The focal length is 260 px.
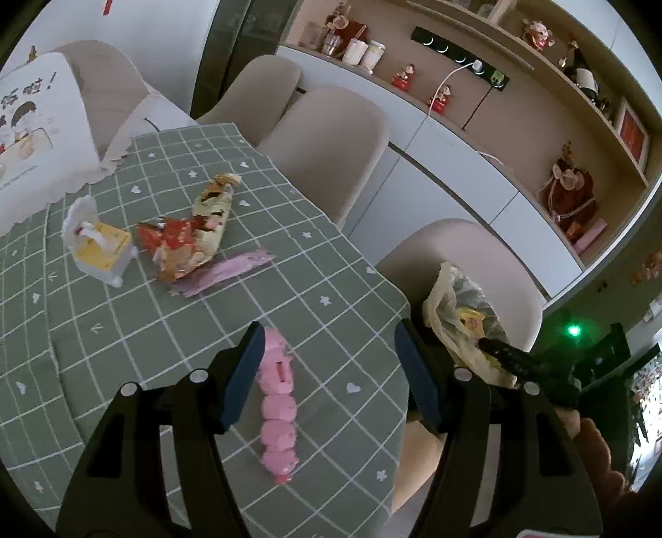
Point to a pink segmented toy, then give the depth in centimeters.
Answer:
(277,406), 18.6 centimeters

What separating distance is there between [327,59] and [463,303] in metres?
1.079

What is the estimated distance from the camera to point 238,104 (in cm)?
100.7

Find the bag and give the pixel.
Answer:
(464, 315)

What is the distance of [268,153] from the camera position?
0.898 meters

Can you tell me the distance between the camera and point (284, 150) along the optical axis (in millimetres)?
881

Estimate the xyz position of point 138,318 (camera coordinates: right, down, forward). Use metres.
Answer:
(-0.189, 0.055, 0.197)

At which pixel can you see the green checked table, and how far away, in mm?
(124, 331), 182 mm

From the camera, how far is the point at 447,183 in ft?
2.697

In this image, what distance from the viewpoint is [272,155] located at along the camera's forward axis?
2.959ft

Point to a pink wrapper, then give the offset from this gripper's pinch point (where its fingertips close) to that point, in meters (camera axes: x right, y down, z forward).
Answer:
(232, 269), offset (-0.103, -0.029, 0.130)

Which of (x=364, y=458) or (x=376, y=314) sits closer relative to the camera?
(x=364, y=458)

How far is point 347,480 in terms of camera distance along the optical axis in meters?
0.180

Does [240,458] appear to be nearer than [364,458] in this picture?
Yes

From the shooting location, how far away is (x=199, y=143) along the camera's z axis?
41.1 centimetres

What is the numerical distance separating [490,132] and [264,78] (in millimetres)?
1056

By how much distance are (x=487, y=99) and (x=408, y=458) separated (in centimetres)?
129.2

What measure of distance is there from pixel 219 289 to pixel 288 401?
140 millimetres

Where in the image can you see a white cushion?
[37, 124]

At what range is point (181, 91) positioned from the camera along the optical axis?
4.533ft

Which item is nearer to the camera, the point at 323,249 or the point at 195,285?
the point at 195,285

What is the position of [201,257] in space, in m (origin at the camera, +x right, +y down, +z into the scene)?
(-0.134, -0.007, 0.245)
